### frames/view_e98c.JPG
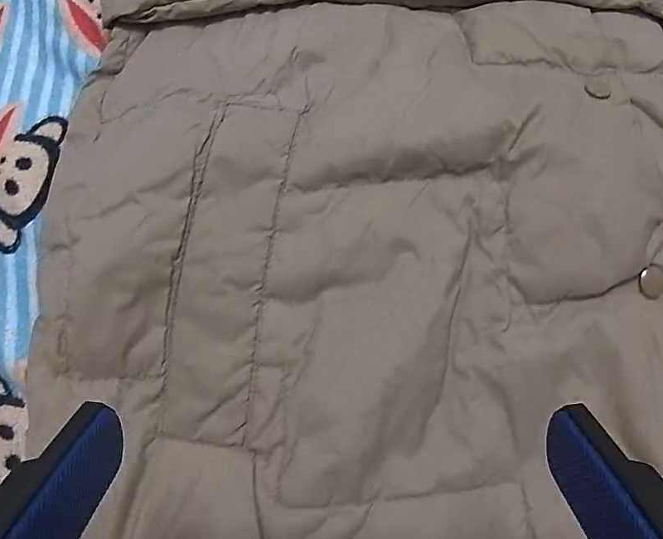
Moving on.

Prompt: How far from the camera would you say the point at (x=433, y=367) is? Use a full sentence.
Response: The depth at the point at (x=433, y=367) is 201mm.

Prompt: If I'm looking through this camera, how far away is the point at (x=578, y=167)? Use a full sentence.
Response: Measured from the camera, the point at (x=578, y=167) is 215mm away.

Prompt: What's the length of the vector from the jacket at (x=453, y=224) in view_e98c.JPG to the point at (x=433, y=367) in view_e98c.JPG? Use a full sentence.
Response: The Euclidean distance from the jacket at (x=453, y=224) in view_e98c.JPG to the point at (x=433, y=367) in view_e98c.JPG measures 61mm.

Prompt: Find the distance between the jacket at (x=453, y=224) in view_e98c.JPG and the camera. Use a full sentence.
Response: The jacket at (x=453, y=224) in view_e98c.JPG sits 215mm from the camera.

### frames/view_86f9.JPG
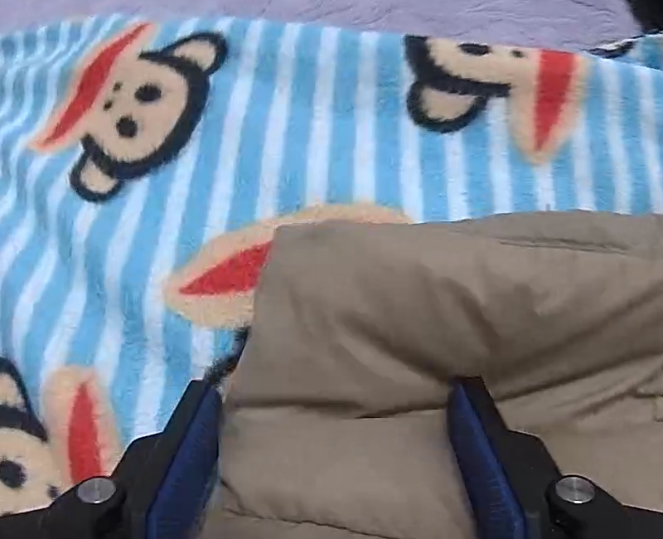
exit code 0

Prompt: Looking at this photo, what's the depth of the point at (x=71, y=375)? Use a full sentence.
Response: The distance between the lens and the point at (x=71, y=375) is 133mm.

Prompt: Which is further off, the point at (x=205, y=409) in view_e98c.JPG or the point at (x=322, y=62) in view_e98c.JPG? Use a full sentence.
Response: Between the point at (x=205, y=409) in view_e98c.JPG and the point at (x=322, y=62) in view_e98c.JPG, the more distant from the lens is the point at (x=322, y=62) in view_e98c.JPG.

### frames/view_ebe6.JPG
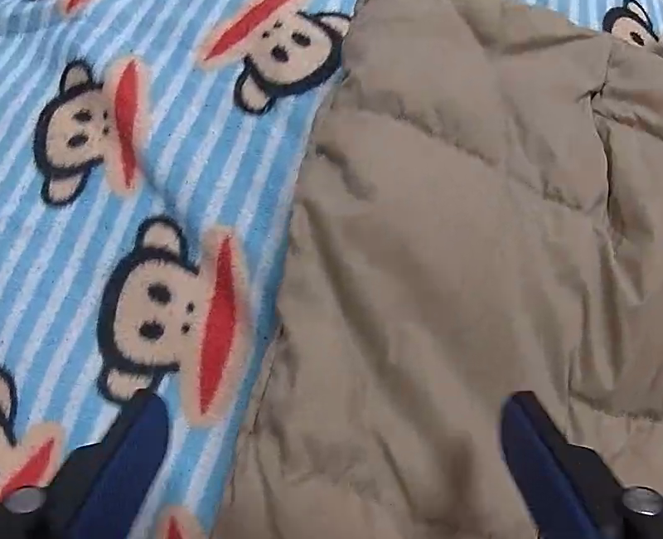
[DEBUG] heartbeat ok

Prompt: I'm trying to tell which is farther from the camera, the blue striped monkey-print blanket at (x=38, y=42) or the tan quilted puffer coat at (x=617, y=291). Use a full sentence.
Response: Of the two, the blue striped monkey-print blanket at (x=38, y=42) and the tan quilted puffer coat at (x=617, y=291), the farther is the blue striped monkey-print blanket.

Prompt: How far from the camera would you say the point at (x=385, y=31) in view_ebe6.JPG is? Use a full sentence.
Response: The point at (x=385, y=31) in view_ebe6.JPG appears at a camera distance of 196mm.

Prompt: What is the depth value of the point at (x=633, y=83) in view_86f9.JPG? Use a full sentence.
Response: The point at (x=633, y=83) in view_86f9.JPG has a depth from the camera of 161mm.

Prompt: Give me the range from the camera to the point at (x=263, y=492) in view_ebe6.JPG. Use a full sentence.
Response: The point at (x=263, y=492) in view_ebe6.JPG is at a depth of 152mm.

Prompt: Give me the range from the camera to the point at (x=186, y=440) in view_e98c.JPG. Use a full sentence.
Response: The camera is separated from the point at (x=186, y=440) in view_e98c.JPG by 196mm.

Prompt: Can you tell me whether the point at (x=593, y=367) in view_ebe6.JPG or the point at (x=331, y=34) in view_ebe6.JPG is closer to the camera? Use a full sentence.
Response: When the point at (x=593, y=367) in view_ebe6.JPG and the point at (x=331, y=34) in view_ebe6.JPG are compared by distance to the camera, the closer is the point at (x=593, y=367) in view_ebe6.JPG.

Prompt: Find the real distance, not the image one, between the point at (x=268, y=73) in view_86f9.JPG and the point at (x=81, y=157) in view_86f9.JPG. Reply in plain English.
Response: Straight-line distance, the point at (x=268, y=73) in view_86f9.JPG to the point at (x=81, y=157) in view_86f9.JPG: 78mm.

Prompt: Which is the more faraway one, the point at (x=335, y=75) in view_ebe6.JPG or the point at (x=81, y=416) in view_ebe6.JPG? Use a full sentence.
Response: Of the point at (x=335, y=75) in view_ebe6.JPG and the point at (x=81, y=416) in view_ebe6.JPG, the one with the larger depth is the point at (x=335, y=75) in view_ebe6.JPG.

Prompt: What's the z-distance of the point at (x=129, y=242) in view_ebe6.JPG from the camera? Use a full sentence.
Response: The photo places the point at (x=129, y=242) in view_ebe6.JPG at a depth of 222mm.

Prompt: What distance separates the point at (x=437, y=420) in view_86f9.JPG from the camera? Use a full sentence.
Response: In camera coordinates, the point at (x=437, y=420) in view_86f9.JPG has a depth of 118mm.

